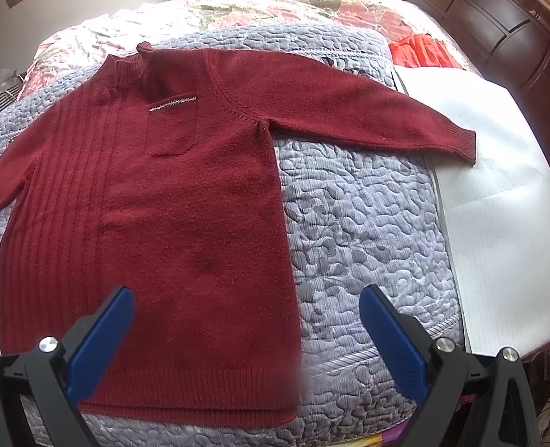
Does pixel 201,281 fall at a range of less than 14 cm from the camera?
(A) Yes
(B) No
B
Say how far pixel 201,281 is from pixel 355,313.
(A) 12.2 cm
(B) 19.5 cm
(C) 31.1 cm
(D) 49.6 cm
B
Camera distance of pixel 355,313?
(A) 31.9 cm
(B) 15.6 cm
A
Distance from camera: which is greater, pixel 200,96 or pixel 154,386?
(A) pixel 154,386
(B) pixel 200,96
B
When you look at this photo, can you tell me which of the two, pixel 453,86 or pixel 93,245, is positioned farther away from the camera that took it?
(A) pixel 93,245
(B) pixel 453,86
B
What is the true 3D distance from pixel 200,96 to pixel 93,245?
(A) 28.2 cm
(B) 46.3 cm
A
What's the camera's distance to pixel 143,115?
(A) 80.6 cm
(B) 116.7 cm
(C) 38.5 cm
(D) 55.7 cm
C
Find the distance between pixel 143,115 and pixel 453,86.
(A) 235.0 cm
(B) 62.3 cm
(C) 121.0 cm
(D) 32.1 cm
B
